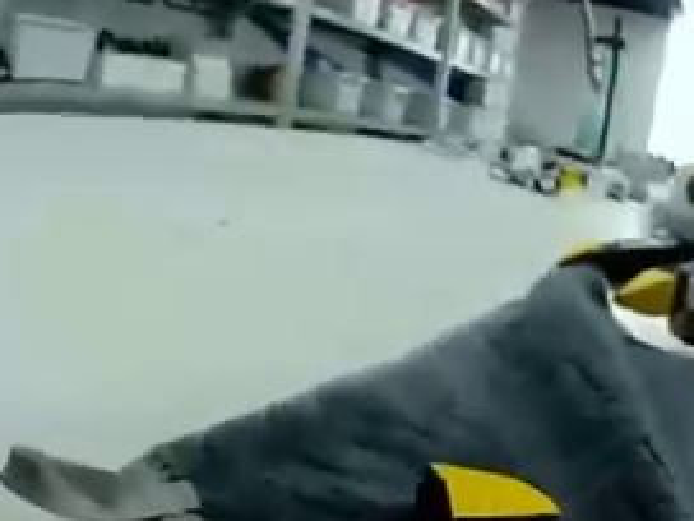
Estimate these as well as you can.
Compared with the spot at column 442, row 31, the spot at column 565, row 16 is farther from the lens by 64 in.
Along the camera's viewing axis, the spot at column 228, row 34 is 116 in out.
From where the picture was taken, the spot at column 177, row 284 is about 12 in away.
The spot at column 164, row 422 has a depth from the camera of 7 in.
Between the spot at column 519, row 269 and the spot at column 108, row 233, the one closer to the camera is the spot at column 108, row 233.
